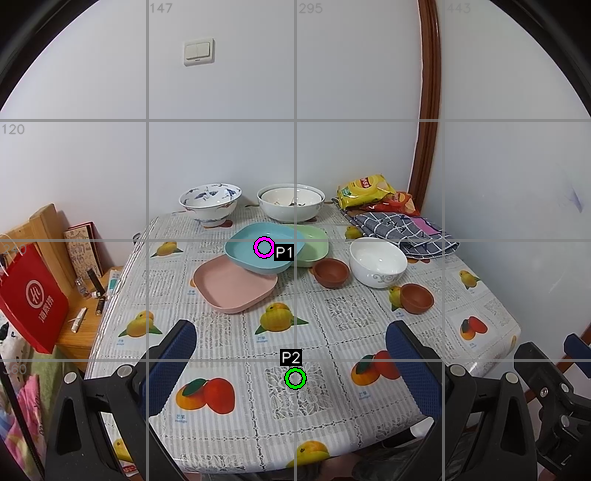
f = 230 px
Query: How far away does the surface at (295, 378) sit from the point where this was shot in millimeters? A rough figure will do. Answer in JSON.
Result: {"estimate_mm": 278}
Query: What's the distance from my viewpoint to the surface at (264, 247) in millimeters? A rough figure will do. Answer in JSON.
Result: {"estimate_mm": 463}
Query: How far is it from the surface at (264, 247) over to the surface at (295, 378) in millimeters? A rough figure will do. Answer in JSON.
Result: {"estimate_mm": 267}
